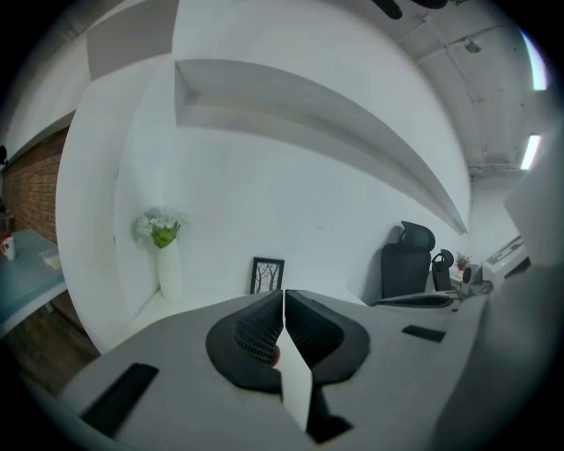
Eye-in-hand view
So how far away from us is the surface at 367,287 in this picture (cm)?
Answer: 65.1
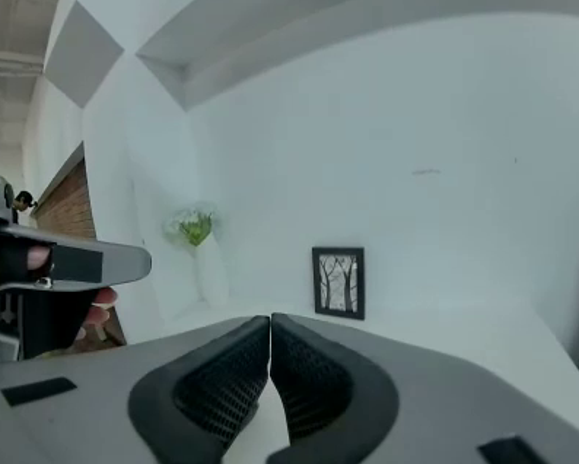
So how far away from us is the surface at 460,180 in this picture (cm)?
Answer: 34.0
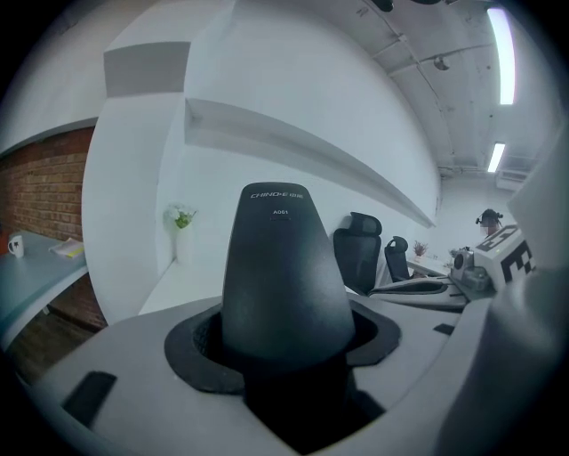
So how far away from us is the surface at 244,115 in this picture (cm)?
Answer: 48.9
